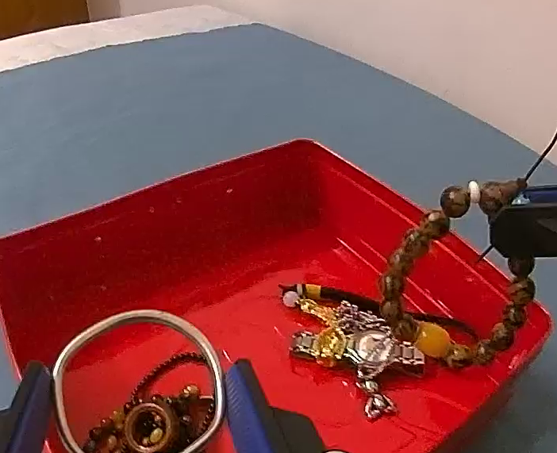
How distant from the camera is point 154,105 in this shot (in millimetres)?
584

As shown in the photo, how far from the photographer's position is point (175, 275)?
0.333m

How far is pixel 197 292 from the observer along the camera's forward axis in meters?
0.325

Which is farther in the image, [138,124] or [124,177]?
[138,124]

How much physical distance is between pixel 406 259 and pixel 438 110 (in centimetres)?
51.8

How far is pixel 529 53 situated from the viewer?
22.86 inches

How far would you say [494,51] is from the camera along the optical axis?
630 mm

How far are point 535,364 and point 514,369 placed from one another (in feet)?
0.366

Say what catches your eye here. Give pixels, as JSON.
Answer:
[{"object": "silver bangle", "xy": [139, 397]}, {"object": "brown bead bracelet", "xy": [448, 294]}]

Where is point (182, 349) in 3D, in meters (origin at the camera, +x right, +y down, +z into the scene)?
(-0.057, 0.075, 0.285)

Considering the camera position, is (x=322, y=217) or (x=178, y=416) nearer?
(x=178, y=416)

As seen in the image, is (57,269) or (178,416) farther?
(57,269)

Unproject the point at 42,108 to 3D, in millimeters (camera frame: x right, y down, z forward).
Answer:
(-303, -161, 574)

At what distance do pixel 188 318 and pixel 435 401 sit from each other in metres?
0.165

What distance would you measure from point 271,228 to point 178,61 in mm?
474

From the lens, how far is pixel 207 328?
300 millimetres

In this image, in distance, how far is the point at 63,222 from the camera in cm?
27.3

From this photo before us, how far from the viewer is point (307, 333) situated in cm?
29.4
